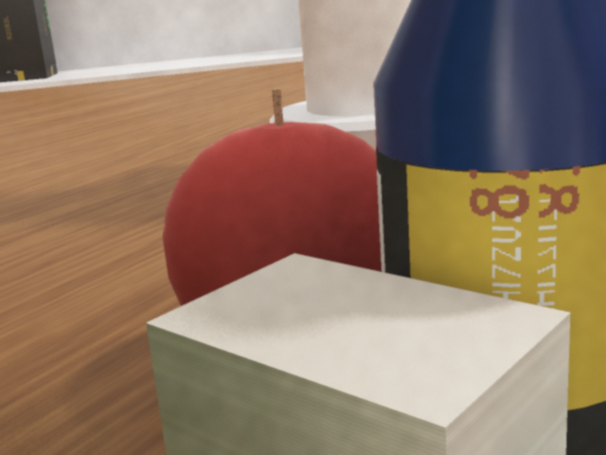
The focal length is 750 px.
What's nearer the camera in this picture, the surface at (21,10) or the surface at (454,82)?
surface at (454,82)
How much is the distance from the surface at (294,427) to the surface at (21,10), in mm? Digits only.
1082
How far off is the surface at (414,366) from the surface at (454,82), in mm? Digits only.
48
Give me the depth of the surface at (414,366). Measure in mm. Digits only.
103
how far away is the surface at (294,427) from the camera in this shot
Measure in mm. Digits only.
107
